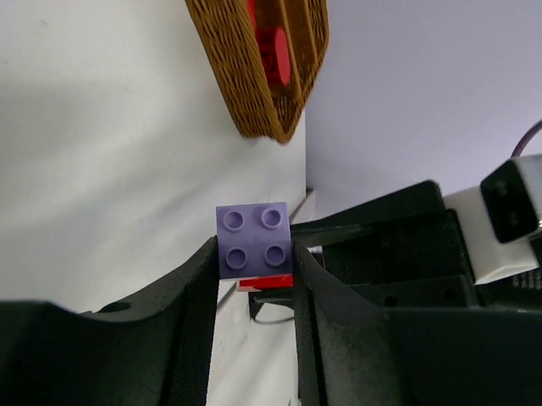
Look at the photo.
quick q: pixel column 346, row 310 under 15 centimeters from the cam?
yes
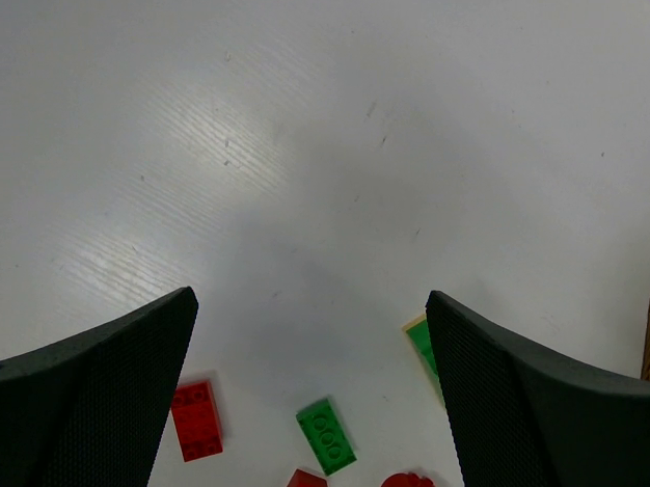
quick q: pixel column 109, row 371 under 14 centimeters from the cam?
yes
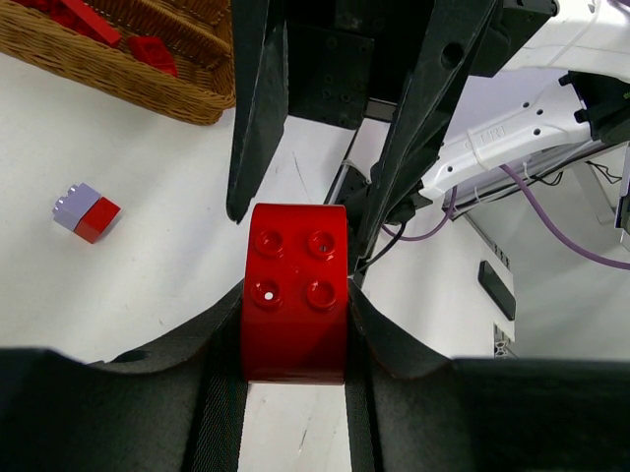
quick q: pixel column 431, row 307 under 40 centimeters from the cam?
no
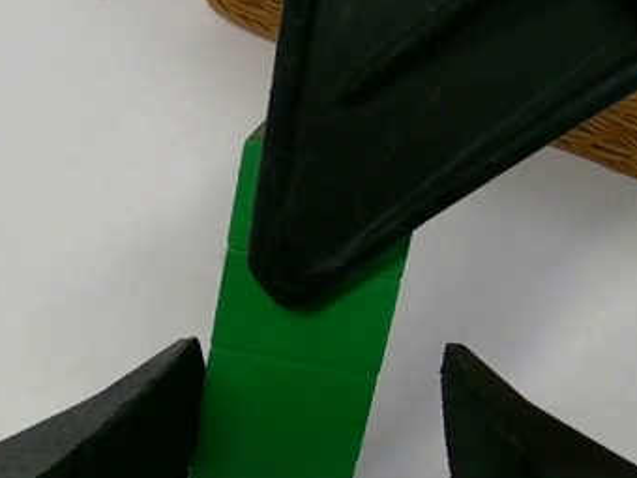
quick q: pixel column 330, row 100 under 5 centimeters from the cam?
no
